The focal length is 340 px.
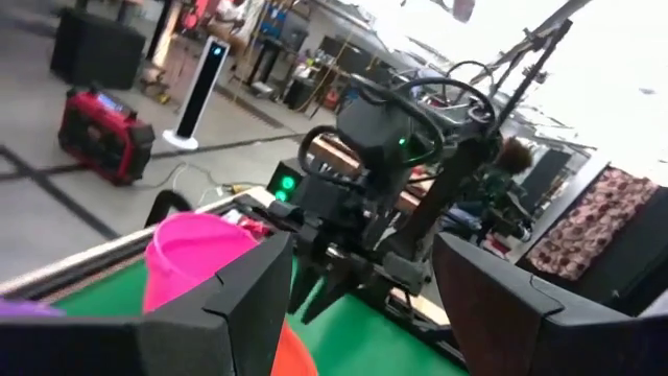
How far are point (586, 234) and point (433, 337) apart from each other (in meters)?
3.346

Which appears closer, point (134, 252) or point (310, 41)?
point (134, 252)

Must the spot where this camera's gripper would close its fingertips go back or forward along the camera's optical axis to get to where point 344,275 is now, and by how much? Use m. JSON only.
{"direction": "forward", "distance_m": 0.225}

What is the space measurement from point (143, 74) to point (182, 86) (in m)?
0.429

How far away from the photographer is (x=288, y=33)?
4956 mm

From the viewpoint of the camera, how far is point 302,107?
5.309m

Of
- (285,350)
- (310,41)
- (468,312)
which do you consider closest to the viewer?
(468,312)

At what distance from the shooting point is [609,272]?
2.851 meters

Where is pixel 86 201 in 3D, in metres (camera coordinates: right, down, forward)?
(-1.342, 0.055, 1.796)

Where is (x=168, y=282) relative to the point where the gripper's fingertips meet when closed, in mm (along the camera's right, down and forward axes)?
(-200, 85, 271)

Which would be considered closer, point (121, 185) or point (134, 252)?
point (134, 252)

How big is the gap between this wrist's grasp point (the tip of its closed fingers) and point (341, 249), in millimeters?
240

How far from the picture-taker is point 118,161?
1.969 m

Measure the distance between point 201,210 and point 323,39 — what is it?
4.827m

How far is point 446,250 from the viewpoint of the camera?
96 mm

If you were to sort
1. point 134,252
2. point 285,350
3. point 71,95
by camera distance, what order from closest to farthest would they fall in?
1. point 285,350
2. point 134,252
3. point 71,95

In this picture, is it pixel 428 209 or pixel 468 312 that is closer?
pixel 468 312

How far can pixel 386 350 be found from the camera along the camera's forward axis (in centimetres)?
61.5

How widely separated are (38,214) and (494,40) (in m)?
4.850

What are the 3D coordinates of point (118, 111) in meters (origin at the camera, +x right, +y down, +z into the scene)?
(-1.285, -0.470, 1.977)

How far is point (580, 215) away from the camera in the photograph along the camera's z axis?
3346 mm

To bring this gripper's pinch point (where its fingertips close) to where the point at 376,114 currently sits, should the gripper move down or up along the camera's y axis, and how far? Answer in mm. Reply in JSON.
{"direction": "up", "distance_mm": 90}

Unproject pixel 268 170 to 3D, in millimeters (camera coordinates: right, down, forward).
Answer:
(-690, -205, 3466)

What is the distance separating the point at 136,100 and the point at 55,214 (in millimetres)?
2030

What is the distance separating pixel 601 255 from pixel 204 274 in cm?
372.7

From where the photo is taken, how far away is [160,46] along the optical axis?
394.8cm

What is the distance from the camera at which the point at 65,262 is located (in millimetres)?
440
